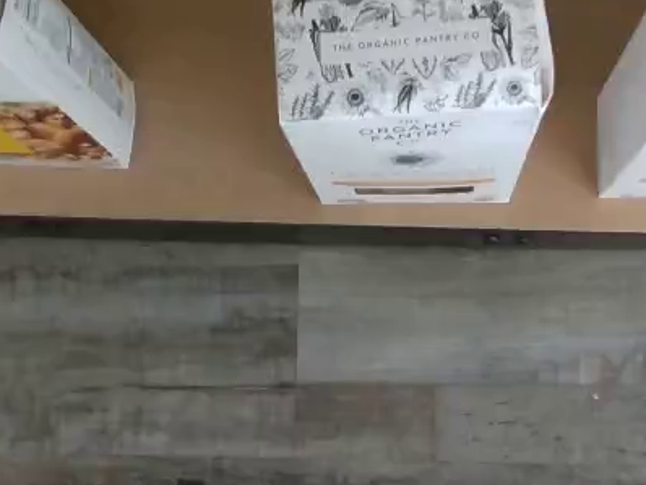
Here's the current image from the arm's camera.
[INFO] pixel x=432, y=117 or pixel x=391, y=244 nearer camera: pixel x=432, y=117
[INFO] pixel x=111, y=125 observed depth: 59.7 centimeters
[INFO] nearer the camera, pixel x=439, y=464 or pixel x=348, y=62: pixel x=348, y=62
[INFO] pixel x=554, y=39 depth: 62.5 centimeters
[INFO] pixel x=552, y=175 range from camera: 60.9 centimeters
